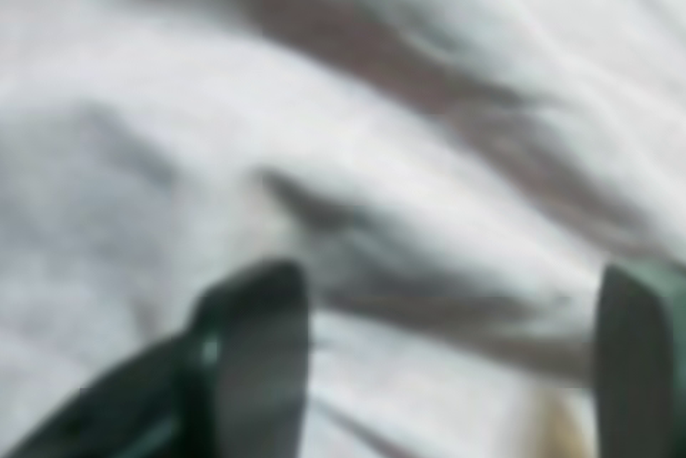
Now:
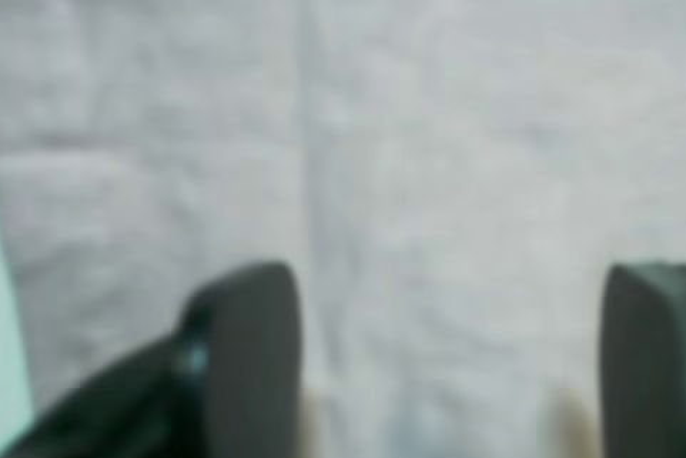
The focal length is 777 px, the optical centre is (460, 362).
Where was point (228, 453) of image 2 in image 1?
on the gripper
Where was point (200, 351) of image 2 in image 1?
on the gripper
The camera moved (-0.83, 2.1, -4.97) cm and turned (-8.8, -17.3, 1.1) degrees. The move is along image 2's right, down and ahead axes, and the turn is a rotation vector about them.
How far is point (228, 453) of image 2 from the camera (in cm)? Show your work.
Match in image 1: it moves with the camera, so can't triangulate
Depth ≈ 9.0 cm
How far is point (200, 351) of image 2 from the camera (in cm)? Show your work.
Match in image 1: it moves with the camera, so can't triangulate
Depth ≈ 8.4 cm
